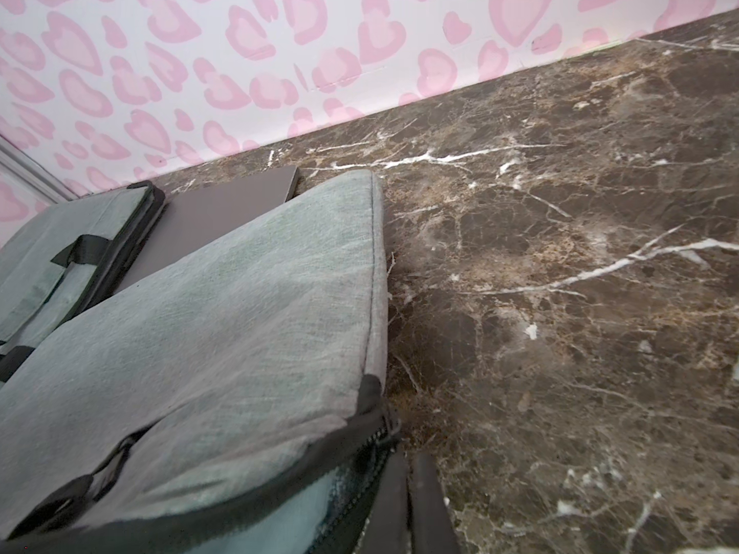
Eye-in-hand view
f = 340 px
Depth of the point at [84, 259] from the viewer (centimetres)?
I'd say 48.9 centimetres.

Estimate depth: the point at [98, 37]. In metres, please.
Roughly 0.529 metres from the viewpoint.

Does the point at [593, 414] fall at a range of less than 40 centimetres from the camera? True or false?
true

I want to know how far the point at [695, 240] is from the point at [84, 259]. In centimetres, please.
Looks like 65.9 centimetres.

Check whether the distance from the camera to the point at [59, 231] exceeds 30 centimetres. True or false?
true

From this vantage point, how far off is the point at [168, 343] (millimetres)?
That's 248 millimetres.

